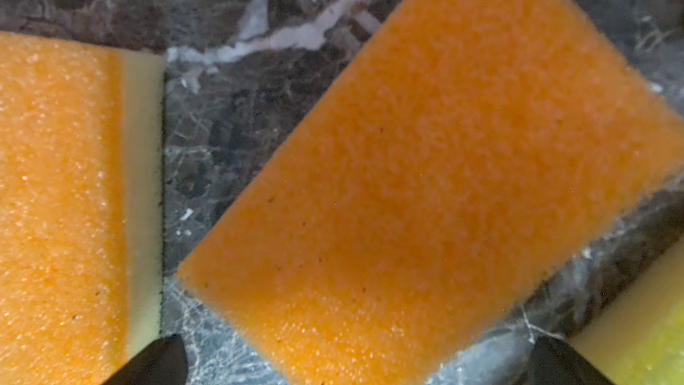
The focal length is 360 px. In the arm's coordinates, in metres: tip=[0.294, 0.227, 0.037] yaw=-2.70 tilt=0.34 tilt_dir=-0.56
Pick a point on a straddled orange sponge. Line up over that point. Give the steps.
Straddled orange sponge: at (30, 118)
Spot straight below the gripper: (351, 358)
Offset right in the image ≈ -0.089 m
Offset up in the image ≈ 0.057 m
Image right, in the arm's axes = (cos(yaw), sin(yaw)) = (cos(-2.70), sin(-2.70)) = (-0.904, -0.427)
Image up, in the arm's axes = (-sin(yaw), cos(yaw)) = (0.427, -0.904)
Move = offset right * image right + offset up * image up = -0.089 * (-0.904, -0.427) + 0.057 * (0.427, -0.904) = (0.105, -0.014) m
New position = tip + move = (0.294, 0.227) + (0.105, -0.014) = (0.399, 0.213) m
Distance to move = sqrt(0.105^2 + (-0.014)^2) = 0.106 m
Lined up already (within 0.02 m)? 0.106 >= 0.02, so no
